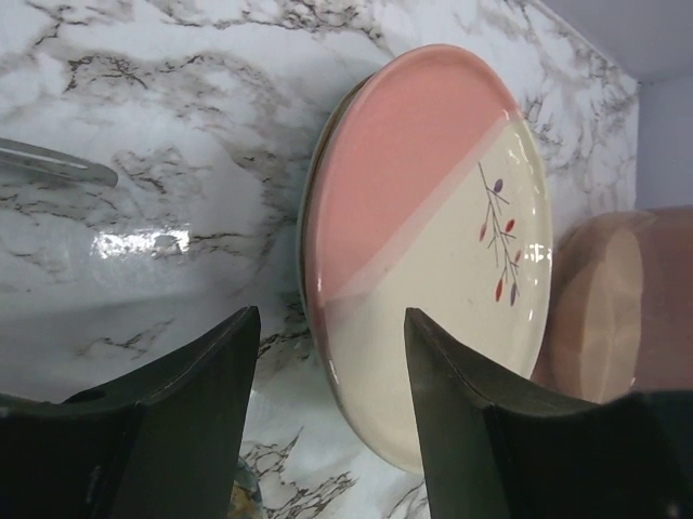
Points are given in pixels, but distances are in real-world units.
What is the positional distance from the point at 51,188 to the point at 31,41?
0.046 metres

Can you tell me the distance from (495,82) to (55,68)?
8.03 inches

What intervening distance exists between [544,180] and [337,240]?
0.572 ft

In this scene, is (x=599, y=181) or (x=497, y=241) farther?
(x=599, y=181)

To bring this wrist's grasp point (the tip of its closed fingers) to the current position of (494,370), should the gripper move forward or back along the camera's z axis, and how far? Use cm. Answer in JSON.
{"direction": "back", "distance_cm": 5.9}

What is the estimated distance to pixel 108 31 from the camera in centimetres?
14.6

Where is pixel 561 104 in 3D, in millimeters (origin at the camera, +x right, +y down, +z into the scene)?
(205, -155, 406)

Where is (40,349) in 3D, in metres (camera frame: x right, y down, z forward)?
(-0.102, 0.028, 0.138)

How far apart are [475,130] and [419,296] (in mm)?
98

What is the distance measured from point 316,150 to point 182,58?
0.062 metres

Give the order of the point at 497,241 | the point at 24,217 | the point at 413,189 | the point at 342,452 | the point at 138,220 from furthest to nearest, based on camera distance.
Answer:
the point at 497,241 > the point at 342,452 > the point at 413,189 > the point at 138,220 > the point at 24,217

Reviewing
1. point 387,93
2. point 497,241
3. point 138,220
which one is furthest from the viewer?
point 497,241

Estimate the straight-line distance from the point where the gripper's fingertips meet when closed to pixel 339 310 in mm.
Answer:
32

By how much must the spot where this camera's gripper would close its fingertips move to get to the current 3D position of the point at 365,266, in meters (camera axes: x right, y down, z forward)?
(0.014, -0.018, 0.042)

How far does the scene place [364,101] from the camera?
0.165 meters

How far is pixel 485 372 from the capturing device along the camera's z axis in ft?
0.291

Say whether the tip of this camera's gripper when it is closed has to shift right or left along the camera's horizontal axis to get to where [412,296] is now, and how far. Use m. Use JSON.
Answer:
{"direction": "right", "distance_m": 0.038}

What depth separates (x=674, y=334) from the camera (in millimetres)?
530

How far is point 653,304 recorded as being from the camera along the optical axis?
500 millimetres

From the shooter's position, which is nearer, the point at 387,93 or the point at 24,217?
the point at 24,217

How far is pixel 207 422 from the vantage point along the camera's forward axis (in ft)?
0.316

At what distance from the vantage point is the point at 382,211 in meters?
0.197

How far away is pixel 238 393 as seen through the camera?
12.1 cm

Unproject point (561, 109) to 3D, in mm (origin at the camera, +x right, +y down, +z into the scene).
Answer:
(205, -150, 407)

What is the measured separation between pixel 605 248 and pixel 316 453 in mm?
324

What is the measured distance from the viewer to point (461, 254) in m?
0.240

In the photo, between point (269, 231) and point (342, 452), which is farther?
point (342, 452)
